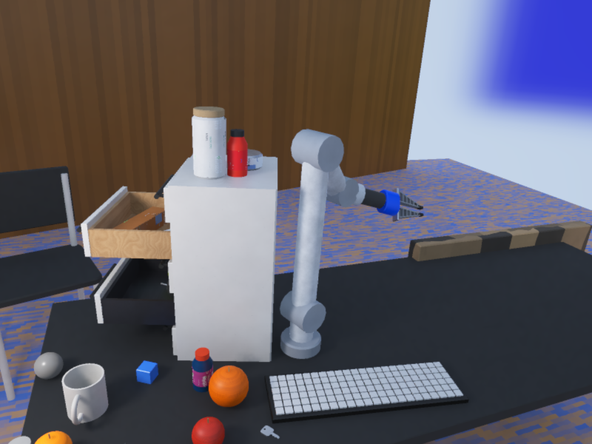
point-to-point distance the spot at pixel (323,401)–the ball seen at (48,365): 23.4 inches
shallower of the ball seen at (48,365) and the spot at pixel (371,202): The ball seen at (48,365)
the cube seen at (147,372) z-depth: 38.3 inches
